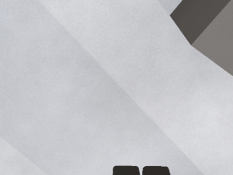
Estimate the camera's range to the spot at [38, 21]. (in meters) Just the number.

0.178

Taking 0.39 m as the threshold, is the spot at [114, 91] beyond it from the camera? Yes or no?

No

How long would a straight line from the spot at [15, 103] to the spot at [157, 59] be in meters? Just the number.

0.076

From where this photo was taken, how far away is the spot at [157, 59] in meters? Just the number.

0.190

Let me know the depth of the spot at [15, 103]. (in meters) Just the number.

0.197

How far apart are the spot at [38, 21] and the spot at [114, 91] in real space, point to point in meters? Just the number.

0.053

